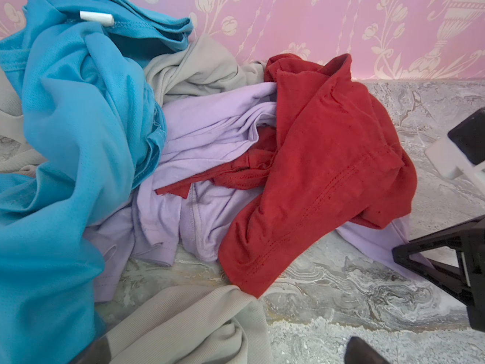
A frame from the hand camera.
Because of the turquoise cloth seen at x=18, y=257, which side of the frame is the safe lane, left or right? Right.
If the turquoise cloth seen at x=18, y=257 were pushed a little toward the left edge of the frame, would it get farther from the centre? Yes.
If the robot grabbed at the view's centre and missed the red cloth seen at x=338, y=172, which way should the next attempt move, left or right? Right.
